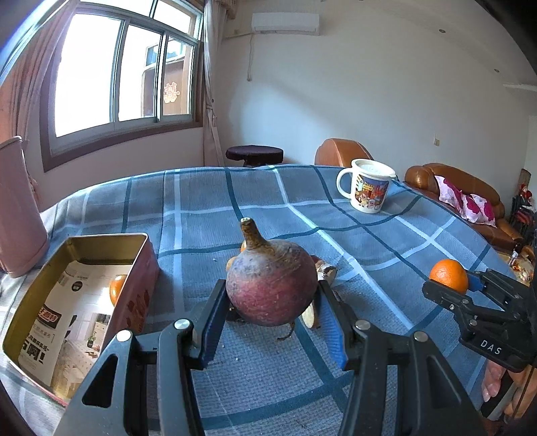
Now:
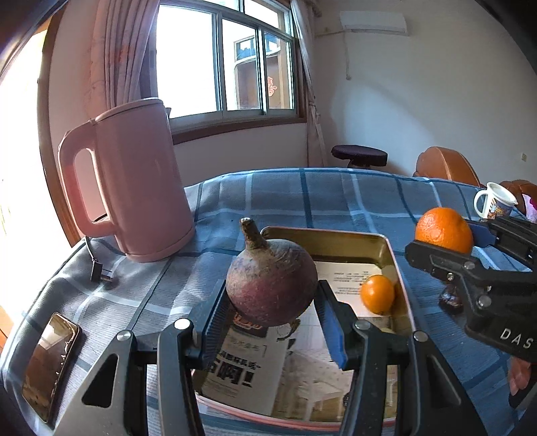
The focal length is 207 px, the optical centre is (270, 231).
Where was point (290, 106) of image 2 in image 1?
[187, 111]
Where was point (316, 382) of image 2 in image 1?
[74, 367]
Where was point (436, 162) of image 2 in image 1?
[330, 153]
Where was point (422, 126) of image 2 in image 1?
[322, 121]
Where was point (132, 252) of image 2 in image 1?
[8, 270]
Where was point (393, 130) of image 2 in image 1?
[291, 127]
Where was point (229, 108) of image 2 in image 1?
[121, 119]
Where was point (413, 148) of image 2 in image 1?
[312, 142]
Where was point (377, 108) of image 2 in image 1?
[276, 107]
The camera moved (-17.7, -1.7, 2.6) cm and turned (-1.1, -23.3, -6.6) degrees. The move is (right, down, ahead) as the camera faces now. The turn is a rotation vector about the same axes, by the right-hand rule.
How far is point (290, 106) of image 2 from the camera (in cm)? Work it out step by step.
Match in image 1: (187, 111)
Lens distortion: too large to triangulate
Estimated depth ≈ 201.3 cm
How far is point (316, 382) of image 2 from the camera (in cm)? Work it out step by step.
Match in image 1: (74, 367)
Lens distortion: too large to triangulate
Estimated depth ≈ 12.8 cm
